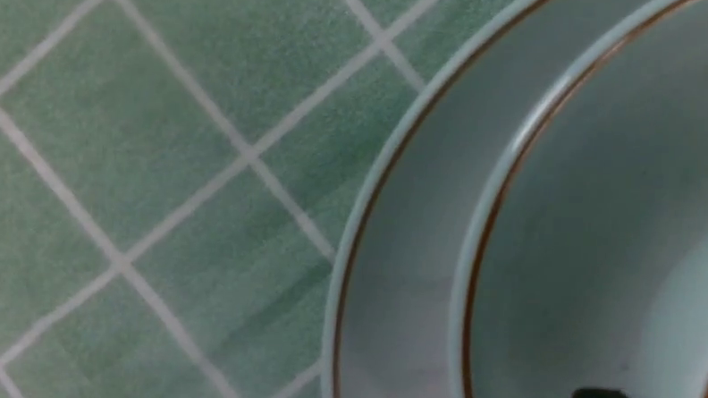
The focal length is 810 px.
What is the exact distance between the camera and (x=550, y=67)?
0.172 meters

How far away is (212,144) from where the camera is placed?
186mm

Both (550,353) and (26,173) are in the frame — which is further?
(26,173)

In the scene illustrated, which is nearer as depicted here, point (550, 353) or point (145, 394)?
point (550, 353)

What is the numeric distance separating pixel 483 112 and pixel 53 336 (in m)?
0.113

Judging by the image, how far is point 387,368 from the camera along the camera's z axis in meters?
0.182

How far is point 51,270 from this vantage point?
19.5cm

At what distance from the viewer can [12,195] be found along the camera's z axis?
19.5 cm

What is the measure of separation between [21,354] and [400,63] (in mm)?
112

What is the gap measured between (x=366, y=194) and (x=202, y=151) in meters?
0.038

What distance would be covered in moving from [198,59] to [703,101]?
10.8 cm

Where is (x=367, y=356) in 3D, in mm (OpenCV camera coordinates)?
(3, 36, 183)

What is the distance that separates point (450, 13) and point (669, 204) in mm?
62

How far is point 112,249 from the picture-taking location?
0.631ft

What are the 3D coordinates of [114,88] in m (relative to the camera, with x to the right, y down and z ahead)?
(-0.053, -0.025, 0.189)

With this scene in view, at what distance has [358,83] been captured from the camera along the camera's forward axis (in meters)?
0.179

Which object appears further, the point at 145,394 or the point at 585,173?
the point at 145,394

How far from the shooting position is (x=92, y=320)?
0.195 meters

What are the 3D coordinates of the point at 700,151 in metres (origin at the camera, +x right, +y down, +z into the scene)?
(0.072, -0.010, 0.164)

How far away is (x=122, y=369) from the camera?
0.637 feet

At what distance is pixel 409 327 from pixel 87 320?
7.5 cm
